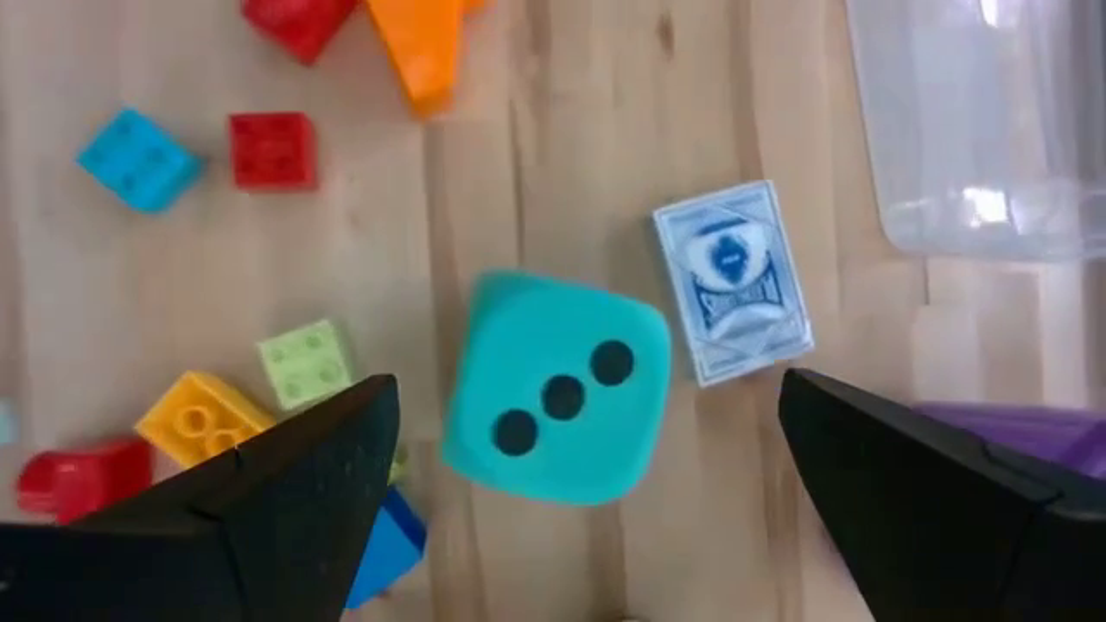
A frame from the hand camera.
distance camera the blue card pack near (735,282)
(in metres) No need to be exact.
0.29 m
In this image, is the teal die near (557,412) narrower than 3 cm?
nope
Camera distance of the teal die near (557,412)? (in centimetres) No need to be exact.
21 cm
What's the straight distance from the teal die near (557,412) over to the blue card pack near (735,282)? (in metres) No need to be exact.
0.13 m
